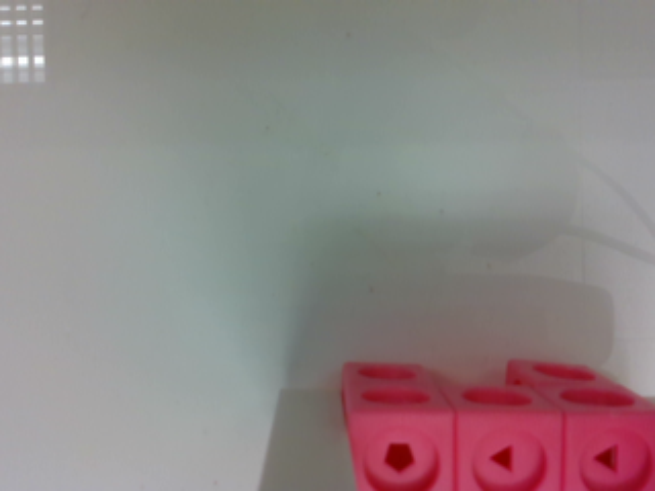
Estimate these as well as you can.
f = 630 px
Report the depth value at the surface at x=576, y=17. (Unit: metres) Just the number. 0.148
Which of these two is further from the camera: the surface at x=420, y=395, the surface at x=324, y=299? surface at x=324, y=299
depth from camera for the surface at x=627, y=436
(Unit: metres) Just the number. 0.116
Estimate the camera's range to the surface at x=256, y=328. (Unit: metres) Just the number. 0.150
